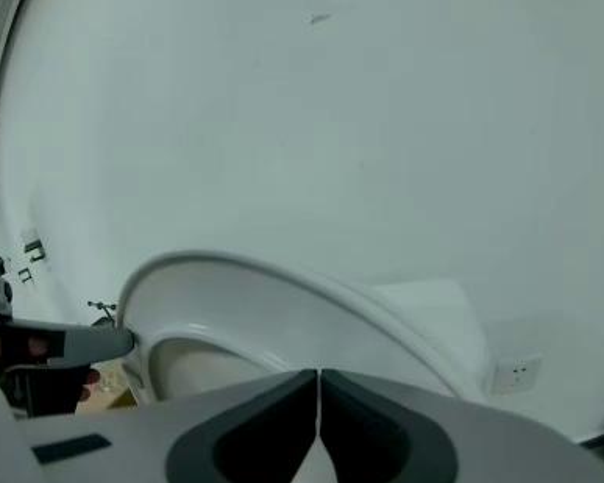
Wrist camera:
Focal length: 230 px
**Question:** Give the range difference of the wall socket at <517, 377> relative to pixel <411, 99>.
**Answer:** About 4.5 centimeters further away.

**Question:** Guess how far pixel <372, 44> is from the lens.
**Answer:** Somewhere near 23.3 centimeters.

**Question:** whats closer to the camera pixel <336, 191> or the toilet seat at <281, 310>
**Answer:** It looks like the toilet seat at <281, 310> is nearer.

**Question:** Tell me the distance from the camera to pixel <225, 86>.
**Answer:** The depth is 31.7 centimeters.

**Question:** How far does the camera sit from pixel <336, 336>?
**Answer:** The depth is 10.6 centimeters.

**Question:** Looking at this photo, is pixel <283, 339> or pixel <333, 119> farther from where the picture was taken?
**Answer:** Pixel <333, 119> lies farther out.

**Question:** How far would I have to move to get from the toilet seat at <281, 310> to the wall socket at <517, 377> in a straight line?
**Answer:** Close to 47.1 centimeters.

